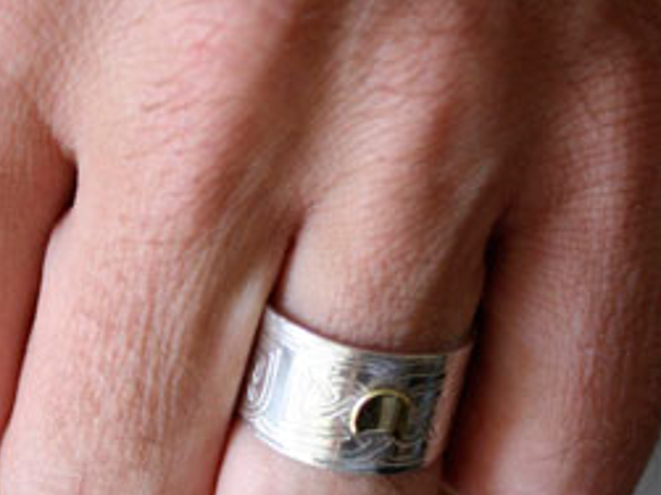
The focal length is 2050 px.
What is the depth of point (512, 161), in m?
0.201
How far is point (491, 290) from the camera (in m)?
0.211
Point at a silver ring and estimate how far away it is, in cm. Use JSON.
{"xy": [348, 398], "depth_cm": 20.5}
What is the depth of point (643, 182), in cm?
20.3
